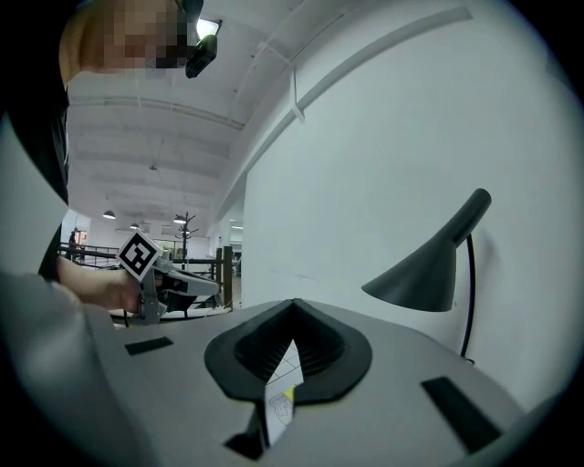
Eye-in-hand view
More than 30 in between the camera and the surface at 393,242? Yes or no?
No

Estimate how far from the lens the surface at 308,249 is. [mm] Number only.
638

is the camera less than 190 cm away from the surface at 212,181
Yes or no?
No

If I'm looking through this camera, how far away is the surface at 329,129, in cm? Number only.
57.8

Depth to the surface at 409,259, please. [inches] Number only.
7.4

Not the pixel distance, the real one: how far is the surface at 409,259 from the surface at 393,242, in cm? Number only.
19.7

